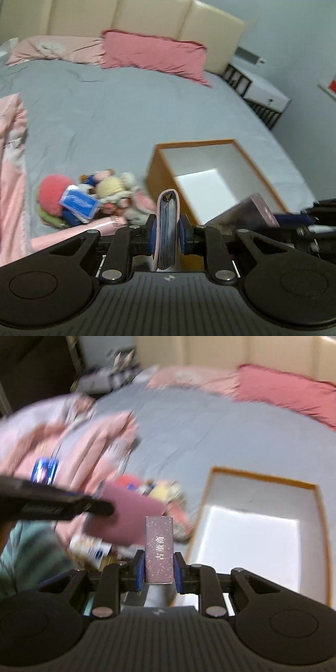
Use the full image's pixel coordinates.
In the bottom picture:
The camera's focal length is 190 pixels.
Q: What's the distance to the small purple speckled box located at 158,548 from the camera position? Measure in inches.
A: approximately 5.6 in
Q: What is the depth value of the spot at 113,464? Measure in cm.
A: approximately 53.6 cm
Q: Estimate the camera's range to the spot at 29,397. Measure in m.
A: approximately 1.296 m
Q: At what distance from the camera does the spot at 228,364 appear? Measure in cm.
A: approximately 102.0 cm
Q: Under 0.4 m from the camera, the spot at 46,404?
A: nope
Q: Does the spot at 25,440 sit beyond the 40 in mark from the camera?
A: nope
